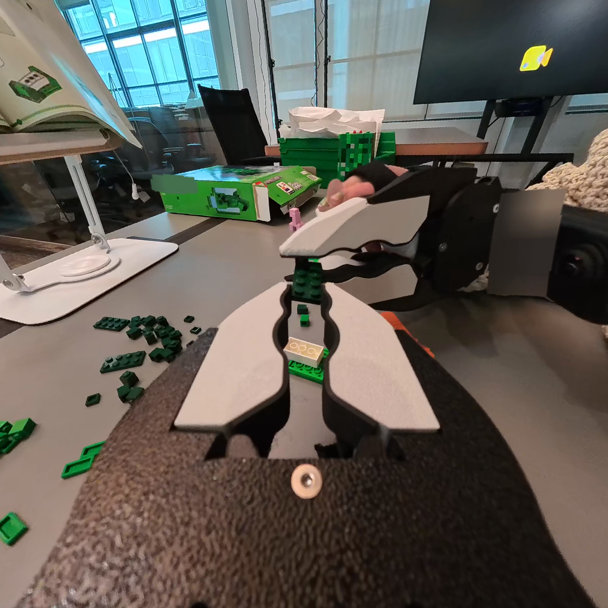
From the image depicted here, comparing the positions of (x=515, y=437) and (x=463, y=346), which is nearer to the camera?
(x=515, y=437)

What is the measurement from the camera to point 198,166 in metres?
3.518

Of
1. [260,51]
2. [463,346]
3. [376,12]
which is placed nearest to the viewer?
[463,346]

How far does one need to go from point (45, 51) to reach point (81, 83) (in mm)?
42

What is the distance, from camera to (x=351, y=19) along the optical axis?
321.5 centimetres

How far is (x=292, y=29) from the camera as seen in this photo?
344.3 cm

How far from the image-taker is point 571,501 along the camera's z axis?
5.28 inches

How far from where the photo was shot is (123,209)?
9.759 ft

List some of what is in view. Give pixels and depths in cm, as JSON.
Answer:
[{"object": "grey table", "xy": [213, 279], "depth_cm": 34.5}, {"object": "bright green plate", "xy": [306, 373], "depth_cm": 20.1}, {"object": "white brick", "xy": [304, 353], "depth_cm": 20.9}, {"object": "dark green Lego plate", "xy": [307, 281], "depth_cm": 14.2}, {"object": "instruction booklet", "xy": [49, 82], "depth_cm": 26.3}, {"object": "green Lego box", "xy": [230, 197], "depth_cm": 52.5}]

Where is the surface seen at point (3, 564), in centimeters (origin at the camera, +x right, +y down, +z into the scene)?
(-14.5, 12.6, 12.3)

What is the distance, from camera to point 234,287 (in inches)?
12.87

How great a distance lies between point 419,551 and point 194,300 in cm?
30.5

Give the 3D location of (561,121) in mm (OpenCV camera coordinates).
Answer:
(2887, -2052, 2863)

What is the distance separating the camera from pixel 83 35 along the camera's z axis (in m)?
4.249

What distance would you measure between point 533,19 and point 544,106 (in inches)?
23.32

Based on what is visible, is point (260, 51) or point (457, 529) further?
point (260, 51)

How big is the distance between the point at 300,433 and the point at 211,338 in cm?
11.3

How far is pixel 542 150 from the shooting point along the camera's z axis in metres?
3.013
